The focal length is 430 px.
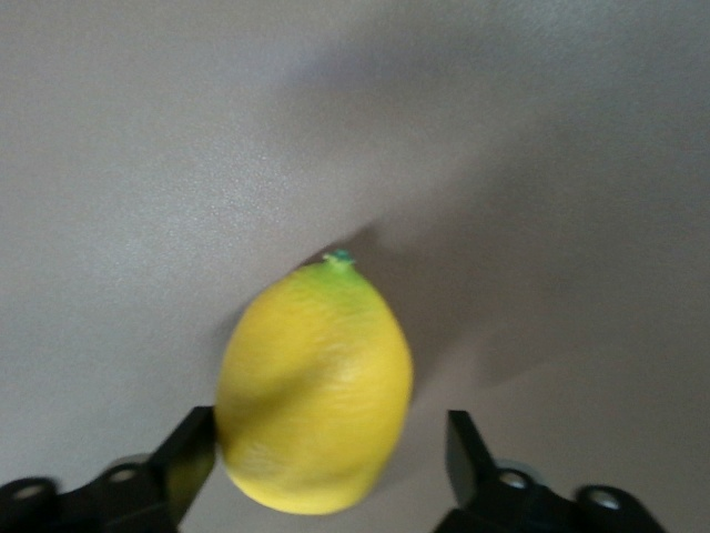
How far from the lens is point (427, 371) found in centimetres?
17.3

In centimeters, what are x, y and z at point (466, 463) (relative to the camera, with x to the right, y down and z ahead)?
(3.1, 5.5, 12.3)

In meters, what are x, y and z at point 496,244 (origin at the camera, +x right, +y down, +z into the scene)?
(0.051, -0.010, 0.159)

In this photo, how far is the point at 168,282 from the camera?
0.167m

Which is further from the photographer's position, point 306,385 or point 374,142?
point 374,142

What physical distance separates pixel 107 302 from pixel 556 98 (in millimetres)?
184

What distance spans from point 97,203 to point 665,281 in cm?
21.5

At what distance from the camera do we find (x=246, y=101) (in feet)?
0.489

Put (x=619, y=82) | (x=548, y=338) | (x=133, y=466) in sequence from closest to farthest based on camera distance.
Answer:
(x=133, y=466)
(x=619, y=82)
(x=548, y=338)

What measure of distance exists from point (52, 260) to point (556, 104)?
0.640 feet

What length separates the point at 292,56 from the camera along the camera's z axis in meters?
0.145

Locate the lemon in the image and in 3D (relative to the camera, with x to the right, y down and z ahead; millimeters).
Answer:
[316, 389], at (-12, 35, 127)

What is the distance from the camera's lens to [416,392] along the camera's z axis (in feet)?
0.578

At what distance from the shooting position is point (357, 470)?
133mm

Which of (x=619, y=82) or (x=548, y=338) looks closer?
(x=619, y=82)

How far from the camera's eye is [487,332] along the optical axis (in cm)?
16.8

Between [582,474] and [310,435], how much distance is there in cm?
13.0

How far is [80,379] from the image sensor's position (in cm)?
18.0
